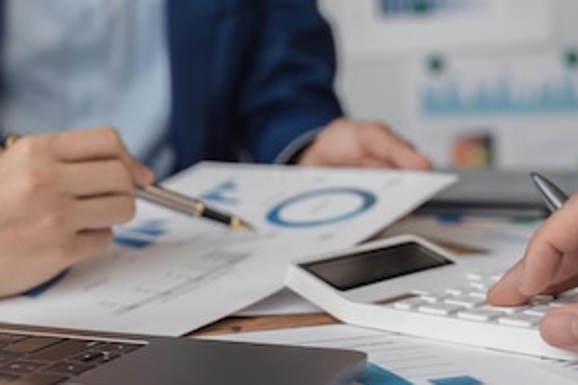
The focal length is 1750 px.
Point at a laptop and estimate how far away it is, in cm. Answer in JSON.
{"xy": [526, 194], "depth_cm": 112.7}
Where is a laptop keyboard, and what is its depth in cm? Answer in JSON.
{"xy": [0, 354], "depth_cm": 77.9}
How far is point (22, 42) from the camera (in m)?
1.399
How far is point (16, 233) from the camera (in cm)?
94.5
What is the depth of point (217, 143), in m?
1.438
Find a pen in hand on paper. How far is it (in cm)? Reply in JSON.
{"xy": [176, 200], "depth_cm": 101.8}
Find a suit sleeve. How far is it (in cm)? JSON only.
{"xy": [286, 24], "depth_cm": 143.9}
